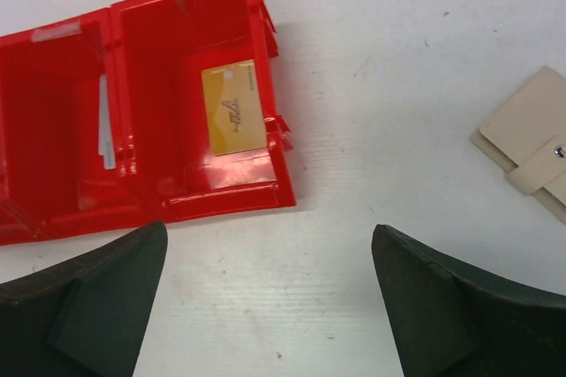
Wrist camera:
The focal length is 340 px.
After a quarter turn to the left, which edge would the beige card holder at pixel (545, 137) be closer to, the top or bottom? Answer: Top.
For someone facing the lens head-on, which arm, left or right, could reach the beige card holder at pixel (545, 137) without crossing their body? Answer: Left.
